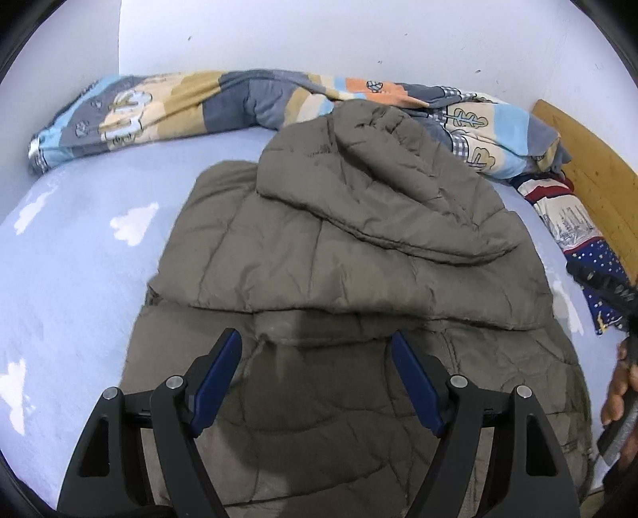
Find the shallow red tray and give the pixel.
The camera can't see the shallow red tray from here.
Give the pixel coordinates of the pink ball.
I can't spot any pink ball.
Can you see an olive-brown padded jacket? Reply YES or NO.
YES
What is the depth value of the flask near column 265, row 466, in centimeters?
This photo doesn't show any flask.
